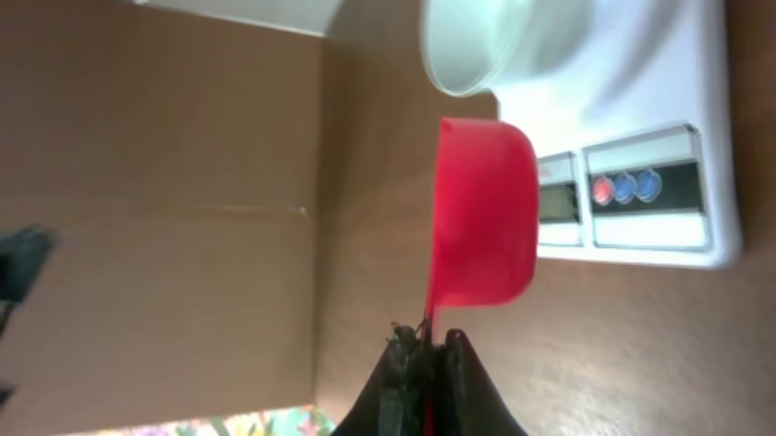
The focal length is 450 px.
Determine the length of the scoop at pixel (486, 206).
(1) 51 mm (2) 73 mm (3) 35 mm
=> (1) 51 mm
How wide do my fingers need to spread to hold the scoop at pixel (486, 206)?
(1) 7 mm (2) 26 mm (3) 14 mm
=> (2) 26 mm
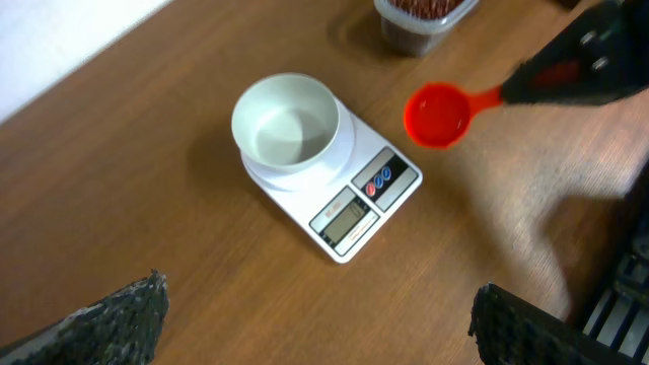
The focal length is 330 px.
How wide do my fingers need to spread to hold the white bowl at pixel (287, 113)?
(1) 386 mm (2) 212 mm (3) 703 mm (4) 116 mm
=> (4) 116 mm
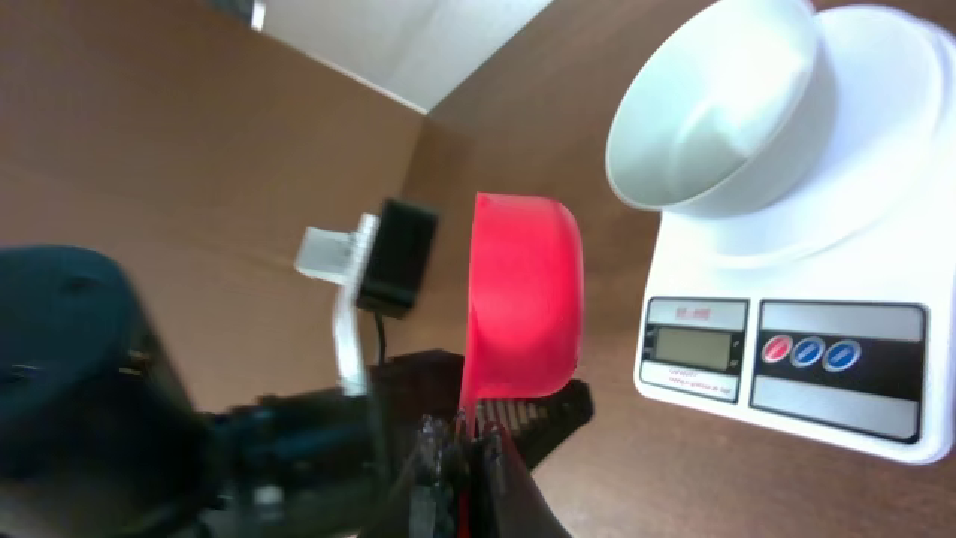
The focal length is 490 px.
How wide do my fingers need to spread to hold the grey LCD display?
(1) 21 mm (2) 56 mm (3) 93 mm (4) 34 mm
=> (1) 21 mm
